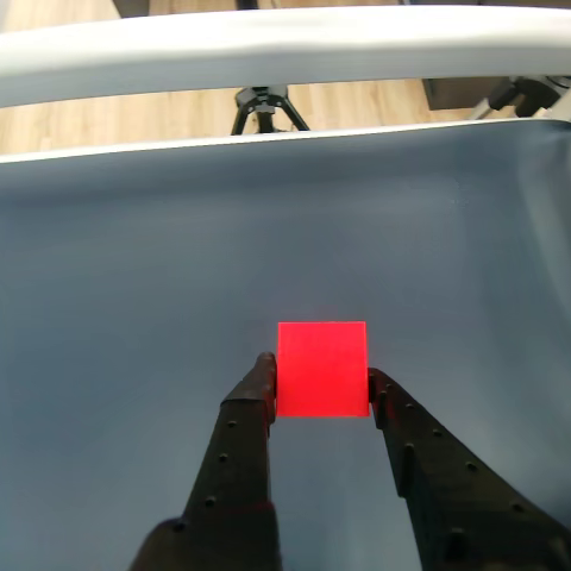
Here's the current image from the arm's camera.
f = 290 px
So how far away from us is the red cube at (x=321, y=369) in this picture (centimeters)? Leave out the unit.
11.9

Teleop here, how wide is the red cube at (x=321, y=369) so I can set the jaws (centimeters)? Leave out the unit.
3.6

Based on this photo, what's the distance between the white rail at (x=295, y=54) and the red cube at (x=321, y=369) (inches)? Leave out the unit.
7.4

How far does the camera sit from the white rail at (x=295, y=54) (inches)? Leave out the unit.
7.1

